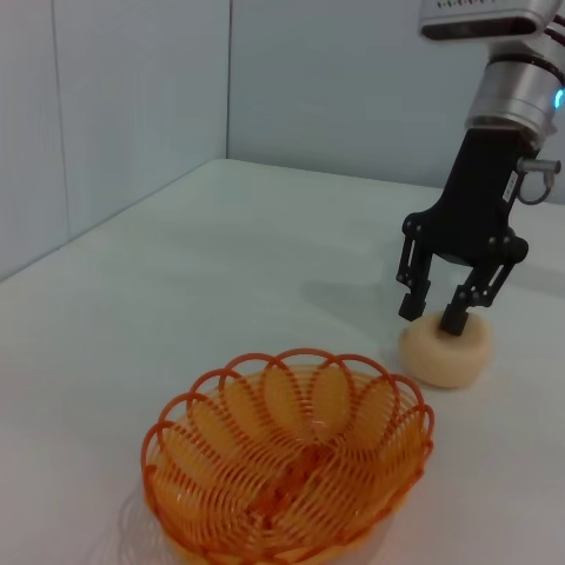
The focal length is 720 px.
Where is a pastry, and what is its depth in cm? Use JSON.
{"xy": [446, 352], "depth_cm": 48.9}
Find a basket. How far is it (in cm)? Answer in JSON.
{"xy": [290, 464], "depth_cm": 40.5}
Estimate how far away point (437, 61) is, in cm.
86.0
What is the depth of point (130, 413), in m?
0.460
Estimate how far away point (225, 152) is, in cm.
99.5
